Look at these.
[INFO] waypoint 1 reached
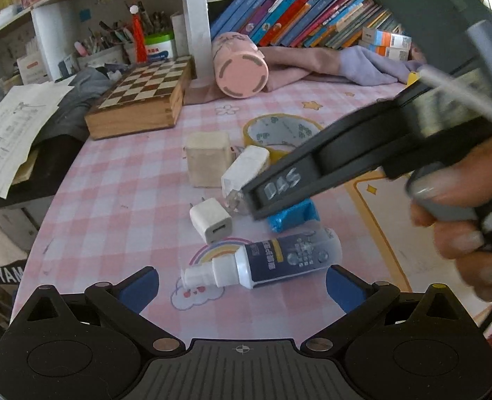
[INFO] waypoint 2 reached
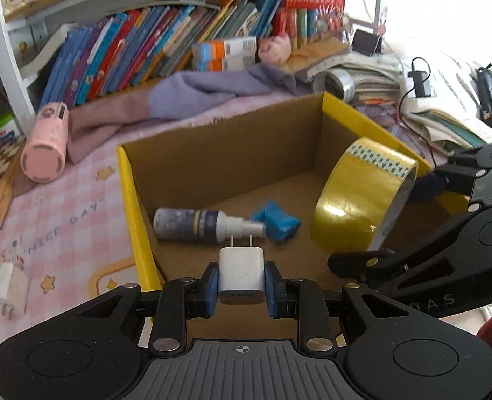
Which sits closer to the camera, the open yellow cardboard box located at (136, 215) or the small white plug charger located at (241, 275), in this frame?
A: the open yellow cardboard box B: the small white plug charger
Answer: B
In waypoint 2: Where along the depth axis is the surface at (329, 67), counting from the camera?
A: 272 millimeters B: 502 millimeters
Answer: B
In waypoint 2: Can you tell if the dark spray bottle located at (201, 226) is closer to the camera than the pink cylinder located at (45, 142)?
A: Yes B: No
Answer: A
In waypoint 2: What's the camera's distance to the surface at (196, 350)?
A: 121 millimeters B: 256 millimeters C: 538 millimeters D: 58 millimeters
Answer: D
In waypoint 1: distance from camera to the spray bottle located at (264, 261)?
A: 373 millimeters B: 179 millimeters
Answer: B
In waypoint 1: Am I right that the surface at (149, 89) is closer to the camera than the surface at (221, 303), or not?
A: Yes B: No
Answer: B
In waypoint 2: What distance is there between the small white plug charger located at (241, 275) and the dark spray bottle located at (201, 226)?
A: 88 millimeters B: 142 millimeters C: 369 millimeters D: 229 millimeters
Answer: B
